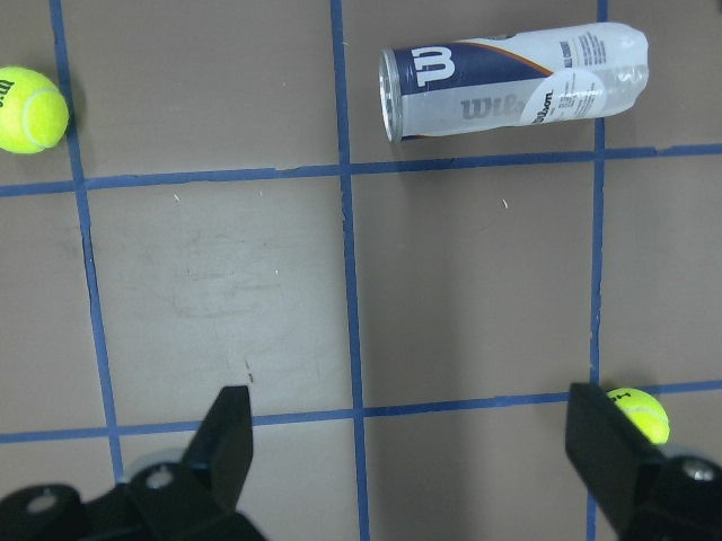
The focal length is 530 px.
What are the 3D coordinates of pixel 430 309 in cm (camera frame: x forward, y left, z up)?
(51.0, -5.8, -3.9)

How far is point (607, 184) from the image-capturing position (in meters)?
0.50

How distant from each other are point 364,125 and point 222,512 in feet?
1.42

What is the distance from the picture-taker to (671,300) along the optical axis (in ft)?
1.72

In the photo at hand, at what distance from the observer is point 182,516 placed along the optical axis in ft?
0.28

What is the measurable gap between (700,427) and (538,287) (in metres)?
0.23

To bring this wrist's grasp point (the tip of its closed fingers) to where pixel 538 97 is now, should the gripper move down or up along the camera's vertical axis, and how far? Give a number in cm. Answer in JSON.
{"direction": "up", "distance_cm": 17.4}

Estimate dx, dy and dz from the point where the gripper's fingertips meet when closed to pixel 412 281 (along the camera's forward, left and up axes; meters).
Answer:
(0.345, -0.029, 0.027)

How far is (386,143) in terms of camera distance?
483 millimetres

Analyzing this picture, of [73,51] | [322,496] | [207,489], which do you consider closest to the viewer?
[207,489]

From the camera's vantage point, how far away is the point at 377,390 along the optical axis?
0.52 metres

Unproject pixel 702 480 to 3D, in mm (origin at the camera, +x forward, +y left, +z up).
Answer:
(93, -59, -37)

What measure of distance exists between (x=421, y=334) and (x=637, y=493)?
0.43 meters

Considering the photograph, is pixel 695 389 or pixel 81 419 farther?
pixel 695 389

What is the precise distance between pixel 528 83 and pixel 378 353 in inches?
10.81

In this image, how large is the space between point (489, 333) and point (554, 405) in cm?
10.4

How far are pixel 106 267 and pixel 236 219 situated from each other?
0.13 m

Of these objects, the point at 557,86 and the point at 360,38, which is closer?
the point at 557,86

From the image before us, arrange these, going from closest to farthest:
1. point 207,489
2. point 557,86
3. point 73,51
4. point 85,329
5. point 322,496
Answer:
point 207,489, point 557,86, point 73,51, point 85,329, point 322,496

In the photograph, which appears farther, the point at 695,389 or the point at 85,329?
the point at 695,389

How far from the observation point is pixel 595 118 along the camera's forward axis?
49.1 cm

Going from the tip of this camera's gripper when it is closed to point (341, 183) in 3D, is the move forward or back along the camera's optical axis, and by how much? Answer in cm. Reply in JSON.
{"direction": "forward", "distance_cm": 32.7}

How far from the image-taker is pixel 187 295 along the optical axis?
494mm

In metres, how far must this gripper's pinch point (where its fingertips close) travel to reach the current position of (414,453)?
0.40

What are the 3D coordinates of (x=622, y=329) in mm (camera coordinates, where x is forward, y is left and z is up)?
(525, -251, -61)

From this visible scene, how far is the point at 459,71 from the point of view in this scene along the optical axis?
1.330 ft

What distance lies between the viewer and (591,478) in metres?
0.13
